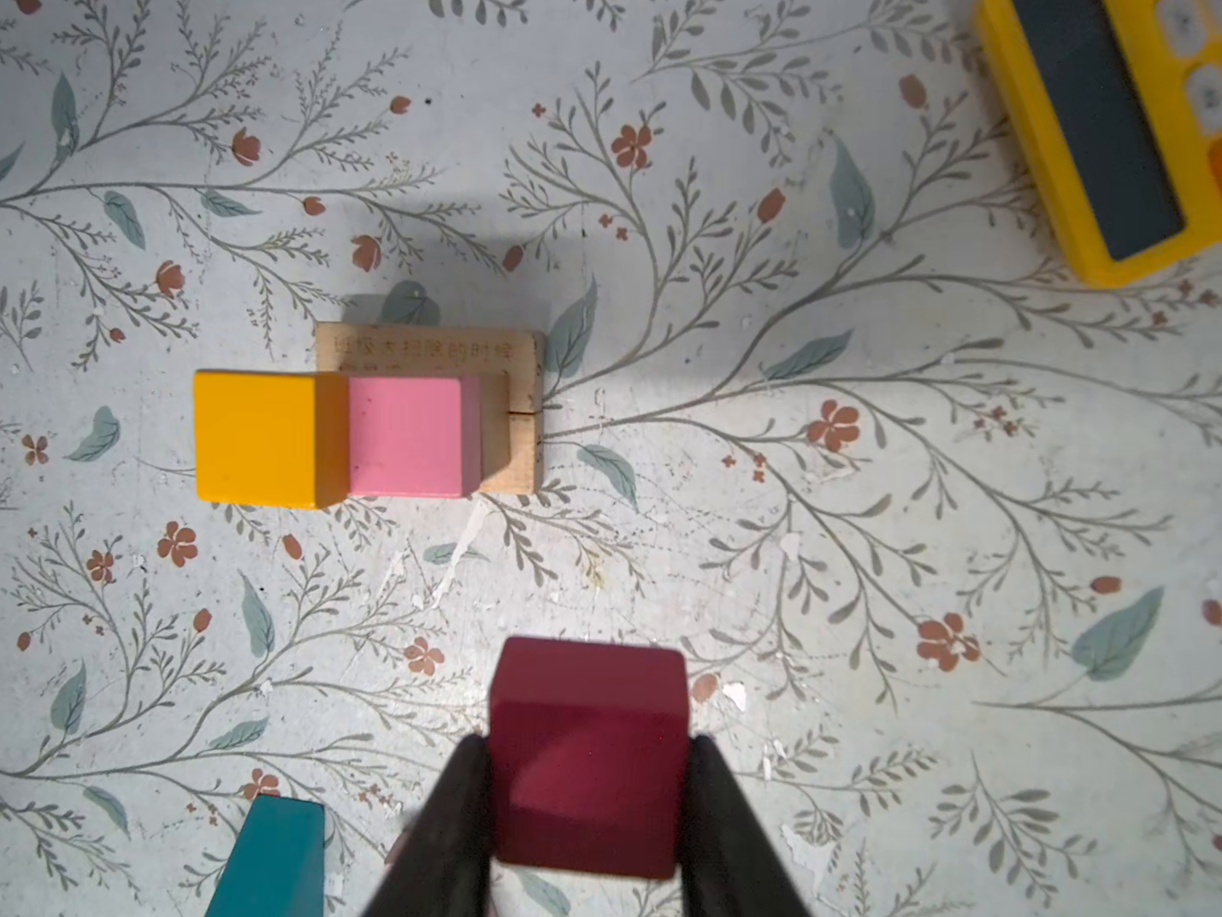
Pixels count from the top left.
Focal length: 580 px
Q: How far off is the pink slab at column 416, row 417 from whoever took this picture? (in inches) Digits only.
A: 5.6
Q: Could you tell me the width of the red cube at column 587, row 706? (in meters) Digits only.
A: 0.029
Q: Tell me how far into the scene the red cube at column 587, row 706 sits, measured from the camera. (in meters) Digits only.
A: 0.083
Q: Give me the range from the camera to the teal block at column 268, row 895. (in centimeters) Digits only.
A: 20.8
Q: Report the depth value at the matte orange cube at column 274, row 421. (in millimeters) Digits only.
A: 131
